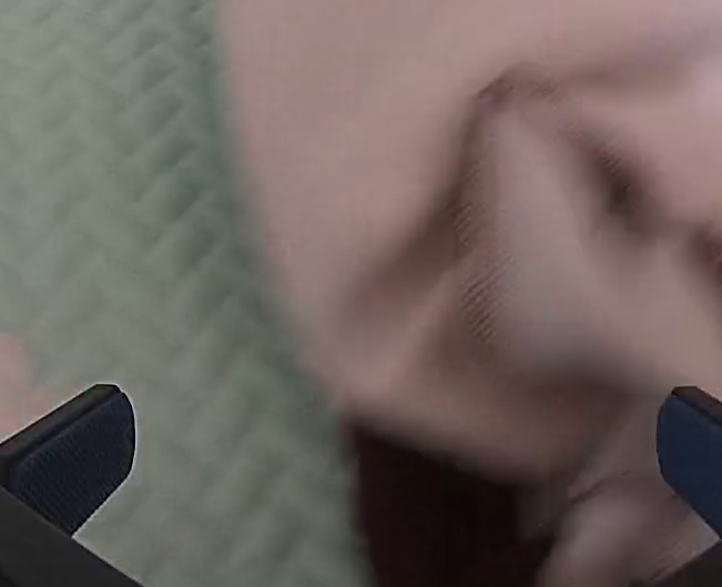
Q: I need to know if the surface at column 10, row 178 is closer than 50cm to the camera.
A: Yep.
Q: I need to know if the surface at column 91, row 262 is closer than 10cm to the camera.
A: Nope.
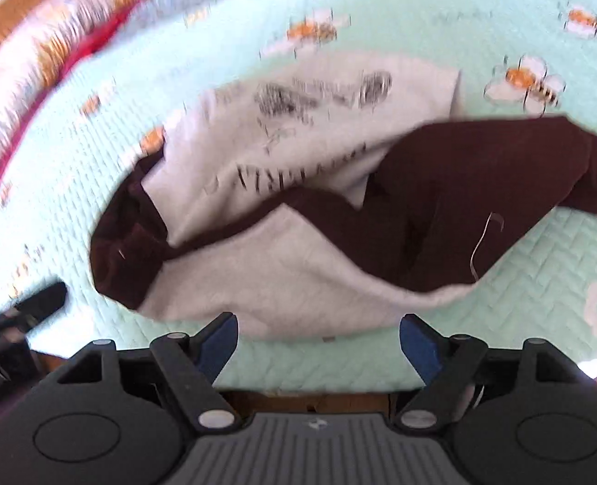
Q: I need to know if the surface at column 457, row 257 is closer than 10cm to the camera.
A: Nope.
Q: I need to know if the surface at column 78, row 284 is closer than 20cm to the camera.
A: Nope.
